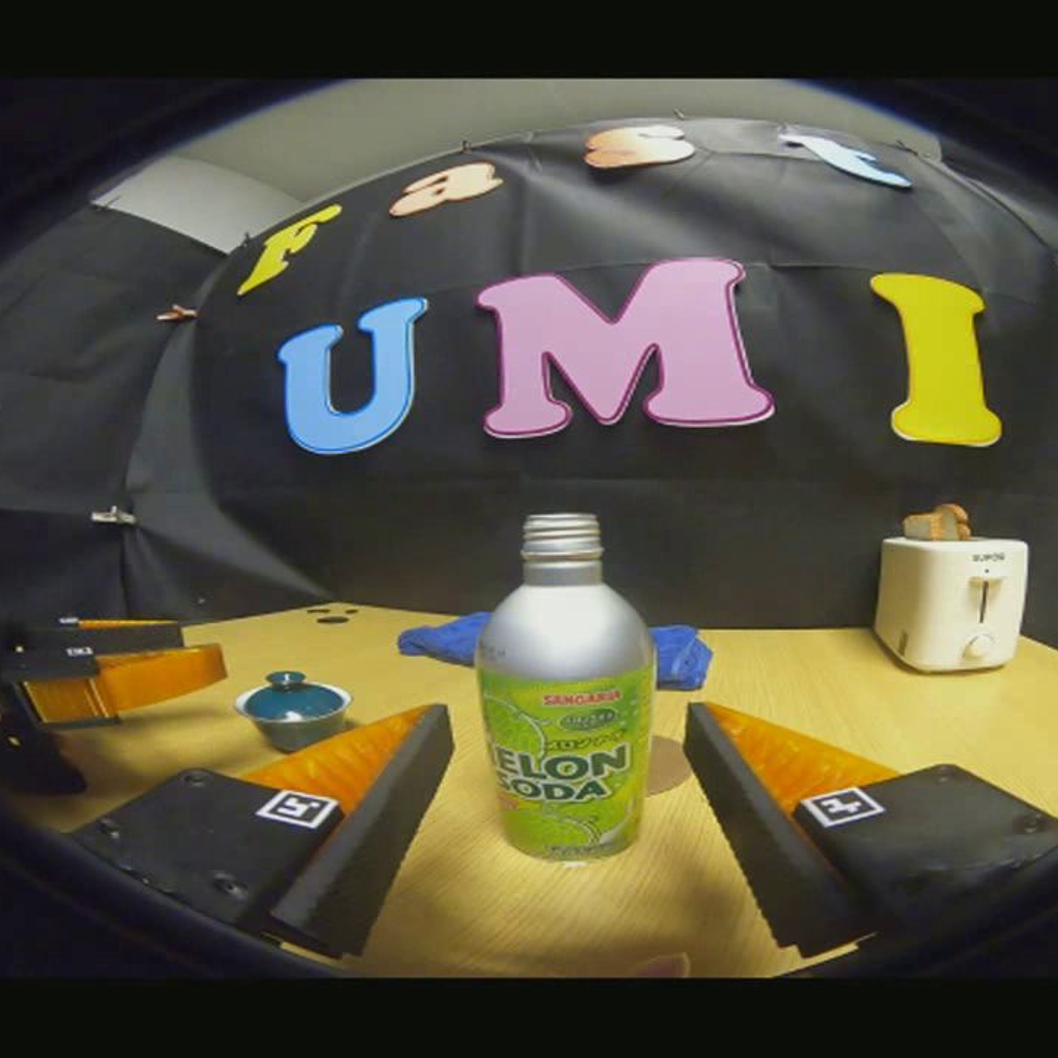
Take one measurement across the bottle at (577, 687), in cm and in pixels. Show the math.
Real size ~ 6.6 cm
Opposite edges: (481, 687), (653, 687)
Apparent size = 653 - 481 = 172 px
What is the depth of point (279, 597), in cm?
75.1
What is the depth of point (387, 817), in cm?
7.9
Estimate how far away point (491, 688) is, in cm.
16.3
